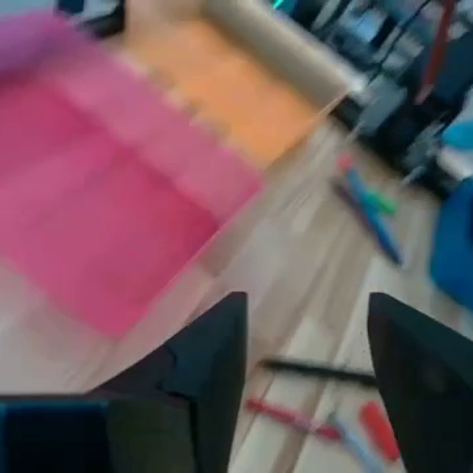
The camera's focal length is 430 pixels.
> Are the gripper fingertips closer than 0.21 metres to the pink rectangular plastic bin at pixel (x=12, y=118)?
nope
